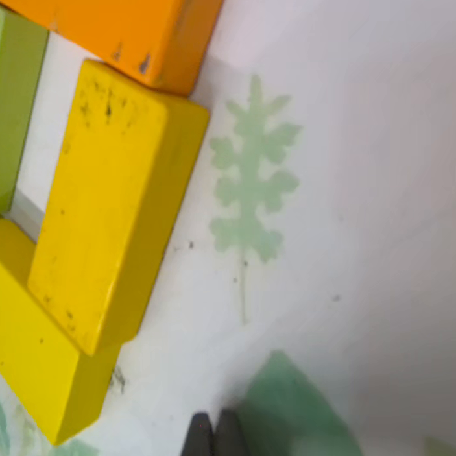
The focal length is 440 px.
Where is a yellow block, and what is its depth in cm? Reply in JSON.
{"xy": [135, 132], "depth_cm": 9.3}
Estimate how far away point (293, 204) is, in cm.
8.7
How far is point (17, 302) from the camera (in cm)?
12.2
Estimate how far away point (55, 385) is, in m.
0.114
